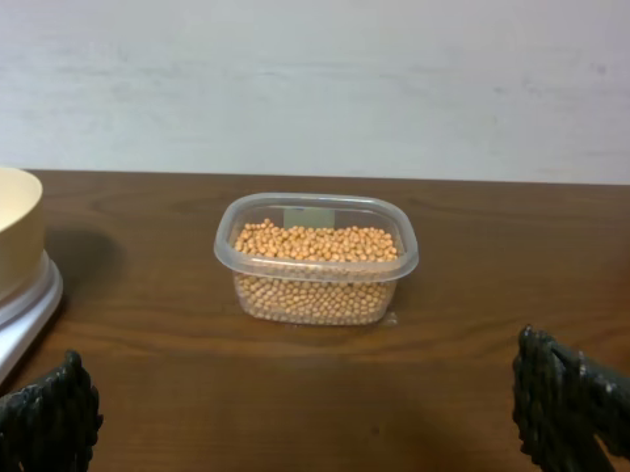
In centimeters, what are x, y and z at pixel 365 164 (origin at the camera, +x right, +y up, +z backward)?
(7.2, 10.3, -61.7)

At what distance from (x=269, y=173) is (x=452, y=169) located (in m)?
0.264

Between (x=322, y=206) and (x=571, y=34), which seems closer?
(x=322, y=206)

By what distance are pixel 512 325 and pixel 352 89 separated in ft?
1.153

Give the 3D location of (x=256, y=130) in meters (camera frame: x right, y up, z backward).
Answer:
(-0.081, 0.146, -0.585)

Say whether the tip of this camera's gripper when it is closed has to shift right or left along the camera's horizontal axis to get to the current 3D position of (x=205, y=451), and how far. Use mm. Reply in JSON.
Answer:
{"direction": "left", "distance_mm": 61}

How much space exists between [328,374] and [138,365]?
14.0 cm

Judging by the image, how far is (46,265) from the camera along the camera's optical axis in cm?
34.2

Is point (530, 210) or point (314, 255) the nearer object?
point (314, 255)

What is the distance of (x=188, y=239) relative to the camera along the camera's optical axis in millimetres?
460

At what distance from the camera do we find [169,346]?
325 millimetres

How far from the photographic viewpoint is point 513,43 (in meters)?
0.542

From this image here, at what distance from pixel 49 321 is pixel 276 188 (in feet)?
1.061

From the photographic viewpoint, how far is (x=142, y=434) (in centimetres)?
26.1

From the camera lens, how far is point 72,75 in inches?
21.15

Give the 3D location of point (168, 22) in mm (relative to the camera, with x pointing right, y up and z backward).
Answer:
(-180, 263, -511)

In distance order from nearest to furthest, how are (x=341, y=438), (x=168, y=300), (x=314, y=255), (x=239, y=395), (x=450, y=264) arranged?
(x=341, y=438) < (x=239, y=395) < (x=314, y=255) < (x=168, y=300) < (x=450, y=264)

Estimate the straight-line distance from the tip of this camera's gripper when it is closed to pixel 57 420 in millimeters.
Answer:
49

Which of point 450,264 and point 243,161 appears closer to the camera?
point 450,264

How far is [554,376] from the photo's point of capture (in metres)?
0.080

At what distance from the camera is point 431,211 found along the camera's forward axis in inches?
21.42

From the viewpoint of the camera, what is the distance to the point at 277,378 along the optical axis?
12.03 inches

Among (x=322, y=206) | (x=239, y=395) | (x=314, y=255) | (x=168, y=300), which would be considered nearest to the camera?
(x=239, y=395)

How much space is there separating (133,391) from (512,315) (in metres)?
0.314

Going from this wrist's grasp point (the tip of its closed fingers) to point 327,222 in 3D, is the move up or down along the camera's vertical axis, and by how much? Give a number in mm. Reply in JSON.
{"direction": "up", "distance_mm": 47}

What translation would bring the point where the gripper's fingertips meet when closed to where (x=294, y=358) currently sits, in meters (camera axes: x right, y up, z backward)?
(-0.010, -0.058, -0.228)

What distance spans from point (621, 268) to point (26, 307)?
556mm
